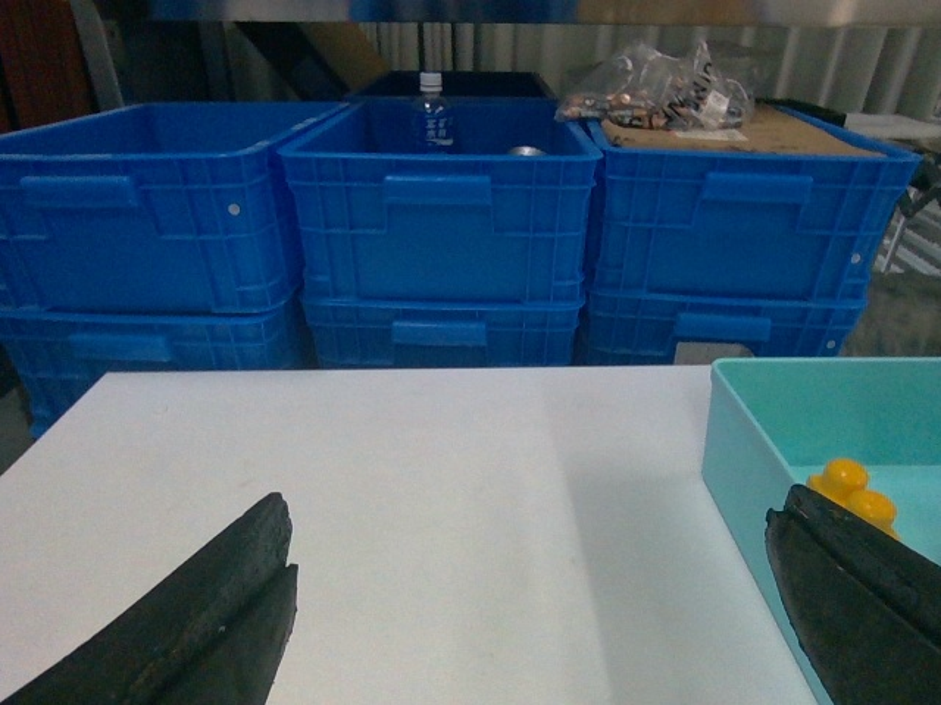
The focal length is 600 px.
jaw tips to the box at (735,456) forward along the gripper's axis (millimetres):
245
